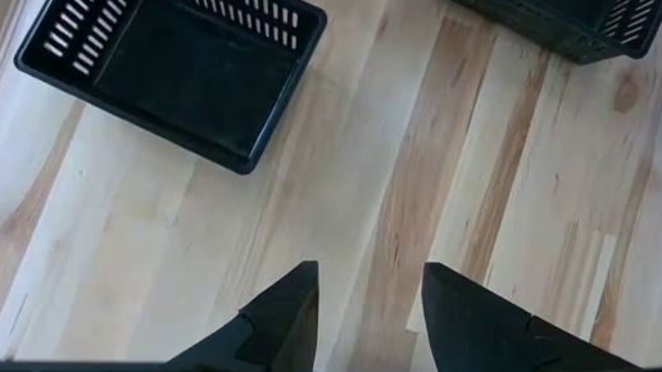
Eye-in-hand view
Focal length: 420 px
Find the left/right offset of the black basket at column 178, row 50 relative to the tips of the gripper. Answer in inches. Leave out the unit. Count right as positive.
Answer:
-5.1
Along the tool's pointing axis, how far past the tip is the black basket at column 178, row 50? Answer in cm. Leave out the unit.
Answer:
22.8
